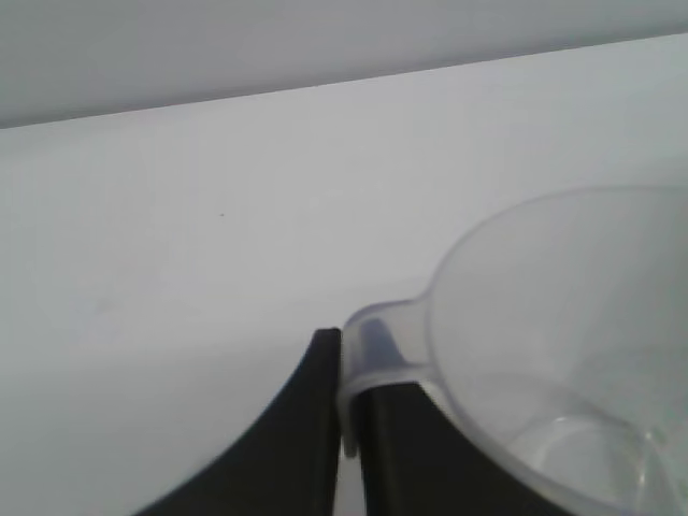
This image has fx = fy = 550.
1. Find the distance between pixel (x=44, y=83) and pixel (x=407, y=24).
A. 205 mm B. 121 mm
A
2. From where this photo was taken, how far away is pixel (x=439, y=38)?
A. 335 mm B. 143 mm C. 219 mm
A
3. Depth to pixel (x=44, y=83), please.
A. 450 mm B. 304 mm
B
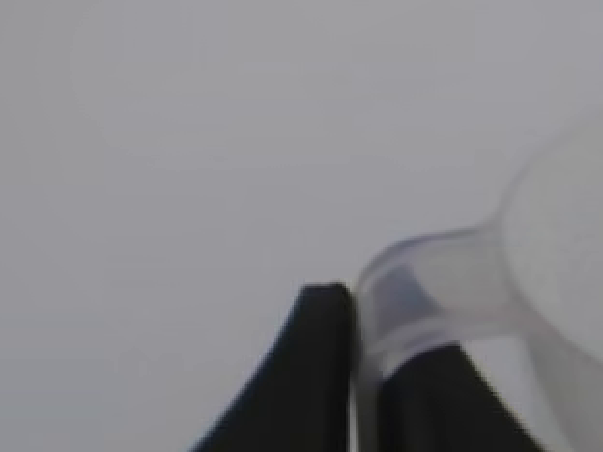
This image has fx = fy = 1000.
4. Find the distance between pixel (x=76, y=87) and pixel (x=221, y=14).
A. 80 mm B. 39 mm
A
5. From where this photo was taken, how far away is pixel (x=76, y=87)?
A. 979 mm B. 1934 mm C. 495 mm D. 251 mm
C
6. Depth to pixel (x=242, y=45), please.
A. 492 mm B. 756 mm
A
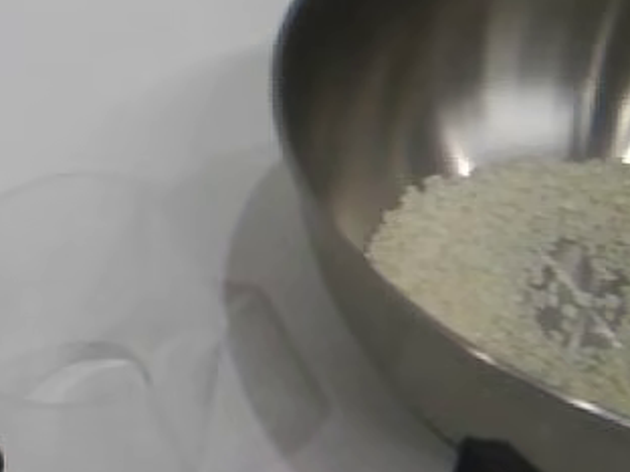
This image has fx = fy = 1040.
7. Find the distance between pixel (x=1, y=390) and pixel (x=449, y=77).
A. 177 mm B. 94 mm
A
8. From where this photo was taken, how far away is pixel (x=449, y=77)?
A. 355 mm B. 553 mm
A
9. Depth to pixel (x=485, y=45), please.
A. 704 mm B. 355 mm
B
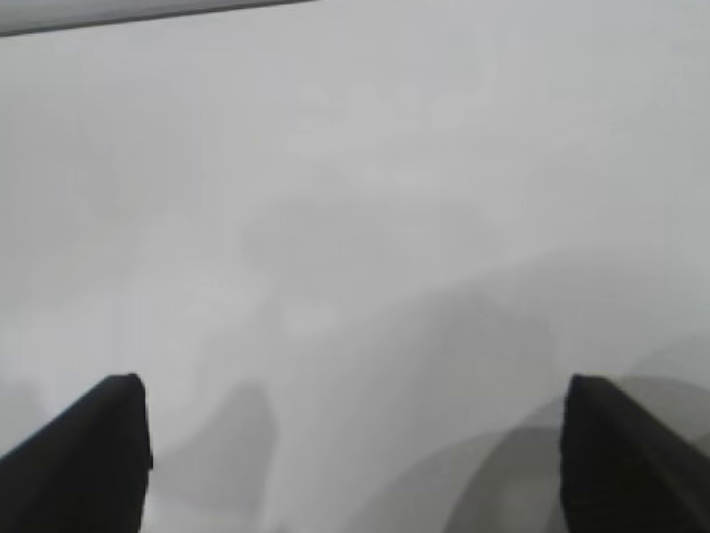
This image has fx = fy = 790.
10. Find the distance between pixel (x=452, y=446) and pixel (x=458, y=443). [mm]
3 mm
11. From where this photo was taken, how far away is pixel (x=181, y=461)?
A. 125 mm B. 978 mm C. 493 mm D. 249 mm
D
12. Depth to pixel (x=86, y=190), please.
A. 262 mm B. 510 mm
A
